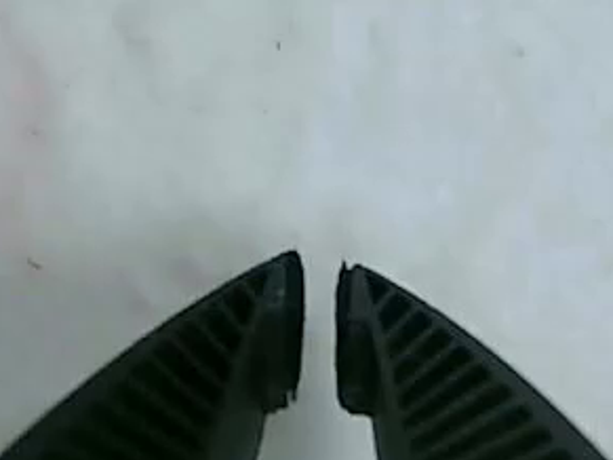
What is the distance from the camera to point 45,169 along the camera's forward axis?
0.521 feet

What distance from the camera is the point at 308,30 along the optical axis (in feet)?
0.52

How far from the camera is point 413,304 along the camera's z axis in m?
0.13

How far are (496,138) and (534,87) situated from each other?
0.01 metres

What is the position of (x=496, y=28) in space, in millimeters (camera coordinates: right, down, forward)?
(32, -34, 159)

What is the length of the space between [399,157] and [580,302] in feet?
0.13

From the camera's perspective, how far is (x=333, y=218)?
0.520 feet

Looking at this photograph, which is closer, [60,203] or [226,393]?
[226,393]

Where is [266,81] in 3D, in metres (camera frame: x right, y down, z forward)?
(-0.007, -0.025, 0.159)

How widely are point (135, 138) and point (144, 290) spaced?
0.03 m

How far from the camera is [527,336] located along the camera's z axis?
0.523 feet

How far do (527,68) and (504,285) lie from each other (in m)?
0.04

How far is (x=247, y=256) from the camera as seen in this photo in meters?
0.16

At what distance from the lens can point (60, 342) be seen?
15.9cm

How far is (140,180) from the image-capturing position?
159 millimetres

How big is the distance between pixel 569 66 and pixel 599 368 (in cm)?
5.1

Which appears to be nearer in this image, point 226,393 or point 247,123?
point 226,393

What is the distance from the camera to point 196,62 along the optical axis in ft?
0.52

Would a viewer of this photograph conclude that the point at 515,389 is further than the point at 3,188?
No

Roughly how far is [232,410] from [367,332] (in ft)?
0.07

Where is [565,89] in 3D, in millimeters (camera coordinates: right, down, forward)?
(44, -24, 159)
